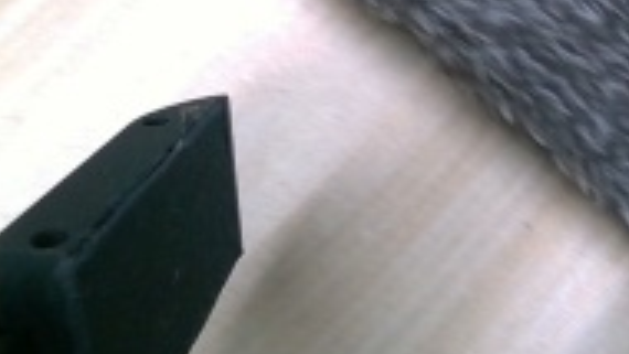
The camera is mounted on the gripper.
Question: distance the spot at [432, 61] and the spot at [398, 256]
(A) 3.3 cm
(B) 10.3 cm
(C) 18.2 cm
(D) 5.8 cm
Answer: A

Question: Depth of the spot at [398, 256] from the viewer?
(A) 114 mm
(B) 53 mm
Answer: A

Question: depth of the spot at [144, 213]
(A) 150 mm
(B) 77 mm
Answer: B

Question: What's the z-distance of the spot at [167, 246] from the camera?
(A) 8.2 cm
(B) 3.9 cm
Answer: A

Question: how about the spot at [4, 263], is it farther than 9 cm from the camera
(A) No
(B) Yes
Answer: A

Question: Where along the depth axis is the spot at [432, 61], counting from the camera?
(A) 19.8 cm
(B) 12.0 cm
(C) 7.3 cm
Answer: B

